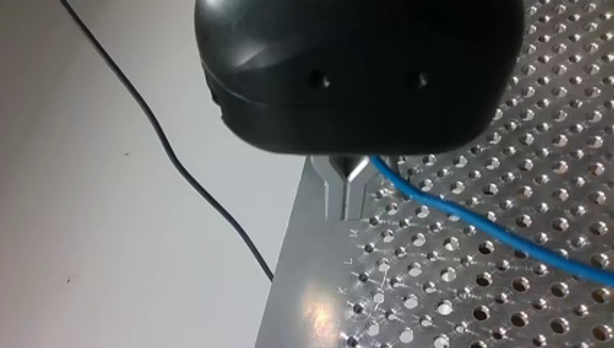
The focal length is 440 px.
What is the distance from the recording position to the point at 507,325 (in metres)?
0.248

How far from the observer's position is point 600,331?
0.239 meters

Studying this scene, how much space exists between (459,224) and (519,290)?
51 mm

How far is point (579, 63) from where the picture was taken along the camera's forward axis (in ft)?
1.020

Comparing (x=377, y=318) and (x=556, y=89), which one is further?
(x=556, y=89)

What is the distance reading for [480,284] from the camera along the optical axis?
26.2cm

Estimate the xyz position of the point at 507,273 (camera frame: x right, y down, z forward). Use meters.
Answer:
(0.115, 0.050, 0.261)

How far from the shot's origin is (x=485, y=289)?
260mm

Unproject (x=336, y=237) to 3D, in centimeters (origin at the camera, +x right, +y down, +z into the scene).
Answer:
(1.7, 3.4, 30.1)

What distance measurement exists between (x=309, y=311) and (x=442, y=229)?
10.0 cm

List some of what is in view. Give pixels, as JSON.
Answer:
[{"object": "blue cable", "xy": [500, 235]}]

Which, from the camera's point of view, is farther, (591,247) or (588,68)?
(588,68)

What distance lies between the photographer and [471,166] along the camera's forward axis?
29.8 cm

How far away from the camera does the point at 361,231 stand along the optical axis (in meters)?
0.298

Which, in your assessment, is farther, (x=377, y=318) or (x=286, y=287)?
(x=286, y=287)

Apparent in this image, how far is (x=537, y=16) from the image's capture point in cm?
34.0

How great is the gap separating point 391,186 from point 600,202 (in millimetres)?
126

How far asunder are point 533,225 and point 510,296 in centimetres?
4.7
